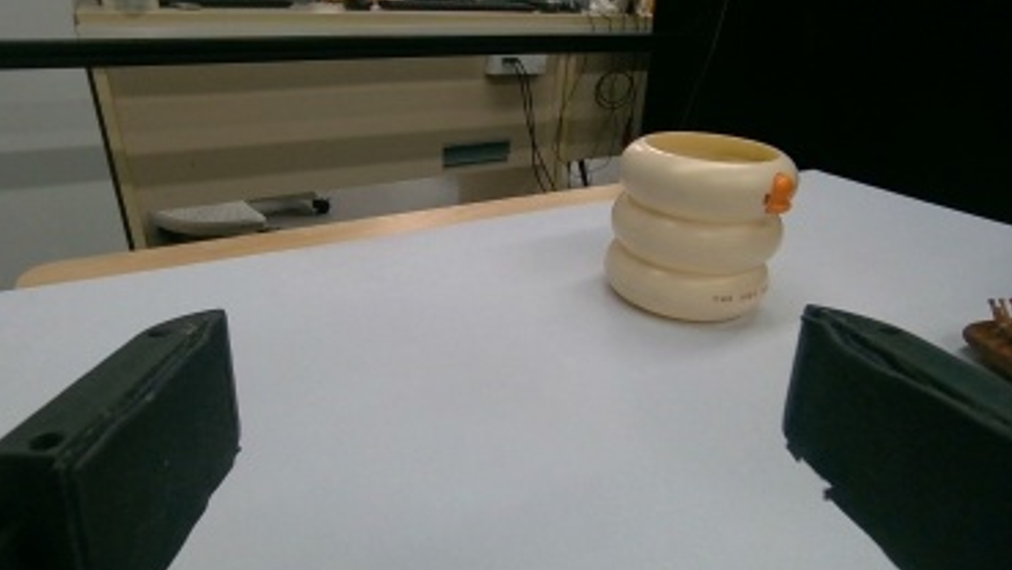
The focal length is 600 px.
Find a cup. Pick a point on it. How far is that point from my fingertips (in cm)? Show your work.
Where the fingertips would meet: at (498, 335), depth: about 11.4 cm
Cup: at (697, 223), depth: about 33.7 cm
Ahead = object depth - fingertip depth = 33.7 - 11.4 = 22.3 cm
Right of the fingertips: about 13.2 cm
Down from the fingertips: about -4.9 cm
Straight-line distance = sqrt(ahead^2 + right^2 + down^2) = sqrt(22.3^2 + 13.2^2 + (-4.9)^2) = 26.4 cm
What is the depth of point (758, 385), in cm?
31.2
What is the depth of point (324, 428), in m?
0.27
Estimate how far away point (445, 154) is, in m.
1.65
